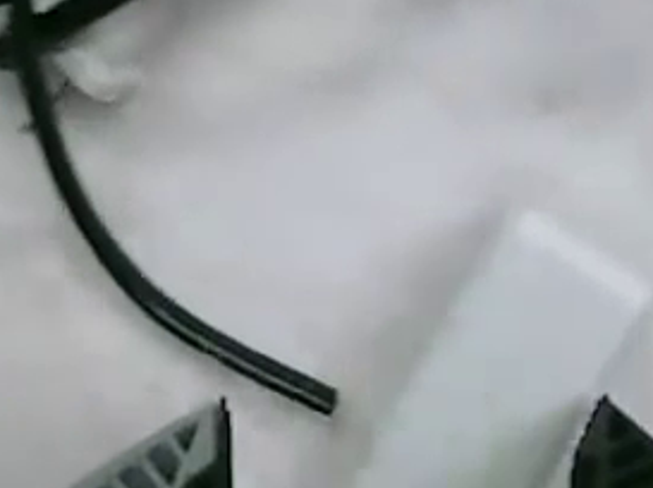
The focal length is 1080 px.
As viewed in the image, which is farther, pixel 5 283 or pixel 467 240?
pixel 5 283

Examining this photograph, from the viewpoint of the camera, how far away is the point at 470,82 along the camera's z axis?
0.504ft

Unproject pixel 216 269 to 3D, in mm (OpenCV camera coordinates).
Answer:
(-17, 4, 167)

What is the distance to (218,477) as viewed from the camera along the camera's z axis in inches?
4.74

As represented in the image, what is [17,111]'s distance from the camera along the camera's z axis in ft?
0.563

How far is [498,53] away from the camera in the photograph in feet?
0.499

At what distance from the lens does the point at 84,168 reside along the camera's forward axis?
170 mm

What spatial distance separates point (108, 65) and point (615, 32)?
2.96 inches

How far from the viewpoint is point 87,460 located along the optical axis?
17.8 centimetres

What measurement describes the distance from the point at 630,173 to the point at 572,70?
16 mm

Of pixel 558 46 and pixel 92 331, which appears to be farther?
pixel 92 331

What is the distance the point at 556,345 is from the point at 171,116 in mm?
67

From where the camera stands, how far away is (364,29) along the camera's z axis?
156 mm

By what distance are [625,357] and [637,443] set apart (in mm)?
36

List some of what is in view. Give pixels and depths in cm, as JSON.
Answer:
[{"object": "white plug", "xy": [505, 371], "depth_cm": 15.5}]

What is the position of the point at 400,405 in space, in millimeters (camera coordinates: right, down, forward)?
(11, 24, 160)

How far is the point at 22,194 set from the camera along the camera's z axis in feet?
0.571
